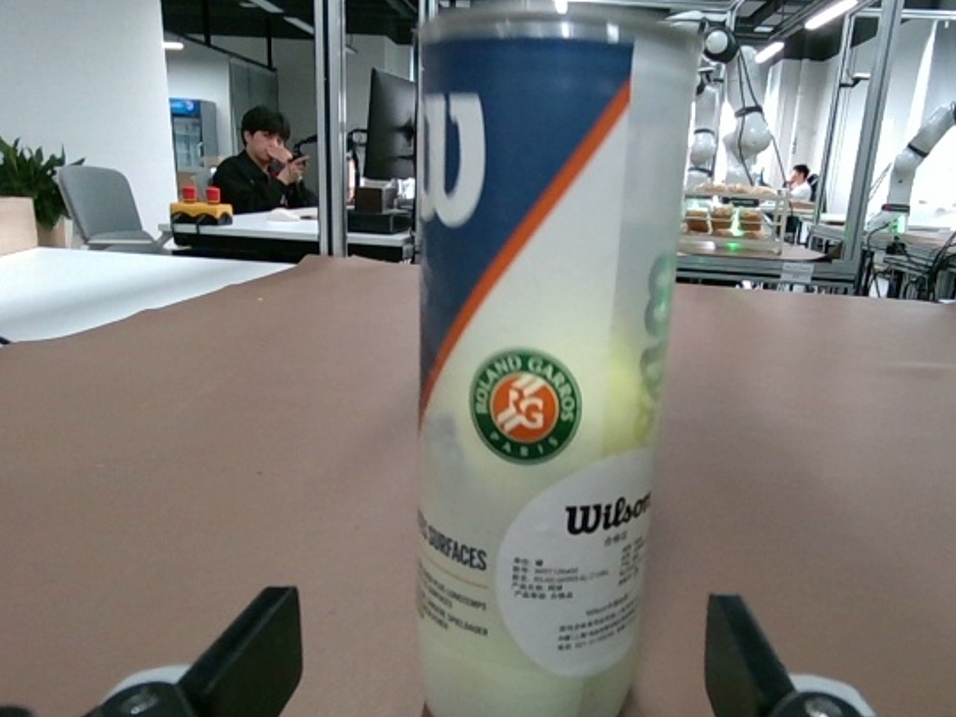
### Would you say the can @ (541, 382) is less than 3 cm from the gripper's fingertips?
No

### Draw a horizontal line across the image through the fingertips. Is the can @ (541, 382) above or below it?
Above

